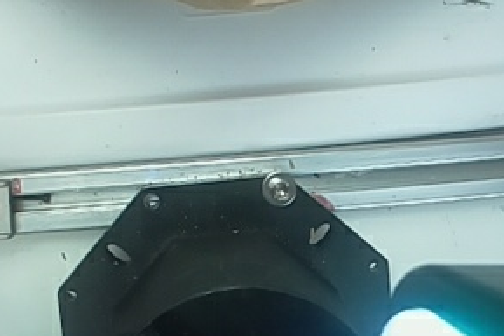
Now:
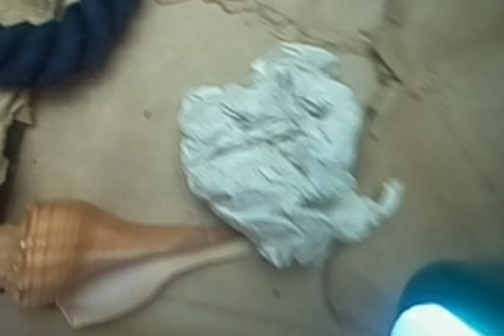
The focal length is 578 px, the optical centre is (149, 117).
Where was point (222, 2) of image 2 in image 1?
out of view
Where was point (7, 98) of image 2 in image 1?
out of view
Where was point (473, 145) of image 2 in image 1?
out of view
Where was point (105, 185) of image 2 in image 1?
out of view
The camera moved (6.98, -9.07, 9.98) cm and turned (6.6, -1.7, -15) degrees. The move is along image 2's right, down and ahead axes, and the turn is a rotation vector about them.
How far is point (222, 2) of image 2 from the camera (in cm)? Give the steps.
In image 1: out of view, so can't triangulate
Depth ~ 18.0 cm
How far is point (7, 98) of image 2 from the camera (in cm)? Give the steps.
In image 1: out of view, so can't triangulate
Depth ~ 16.9 cm
